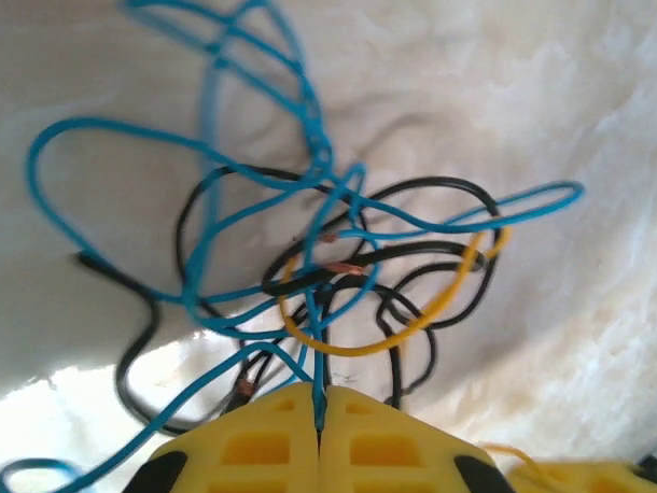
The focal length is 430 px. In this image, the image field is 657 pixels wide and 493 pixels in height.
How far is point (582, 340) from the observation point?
0.224m

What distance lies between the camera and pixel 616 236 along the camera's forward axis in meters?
0.210

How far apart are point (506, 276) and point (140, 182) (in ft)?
0.459

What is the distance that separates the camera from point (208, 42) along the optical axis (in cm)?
8.8

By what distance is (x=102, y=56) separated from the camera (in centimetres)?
7.9

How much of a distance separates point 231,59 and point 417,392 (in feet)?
0.431

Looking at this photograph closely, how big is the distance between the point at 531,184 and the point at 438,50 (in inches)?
2.71

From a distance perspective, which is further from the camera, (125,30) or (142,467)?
(125,30)

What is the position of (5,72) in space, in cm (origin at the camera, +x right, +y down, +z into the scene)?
(-5.7, -3.1, 7.2)

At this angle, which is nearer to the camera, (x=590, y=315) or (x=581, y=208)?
(x=581, y=208)

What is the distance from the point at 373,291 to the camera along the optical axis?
13.3cm

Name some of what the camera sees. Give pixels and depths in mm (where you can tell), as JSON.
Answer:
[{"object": "cables", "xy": [323, 273]}, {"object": "pale marbled table", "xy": [539, 88], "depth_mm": 148}]

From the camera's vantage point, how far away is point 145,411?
105 millimetres

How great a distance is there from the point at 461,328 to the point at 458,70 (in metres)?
0.093

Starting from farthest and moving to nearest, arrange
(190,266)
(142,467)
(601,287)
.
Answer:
(601,287) > (190,266) > (142,467)

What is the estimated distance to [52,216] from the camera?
0.082 metres

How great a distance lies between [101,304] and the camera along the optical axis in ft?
0.301

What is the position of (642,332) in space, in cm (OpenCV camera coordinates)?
(19.5, 5.3, 26.6)
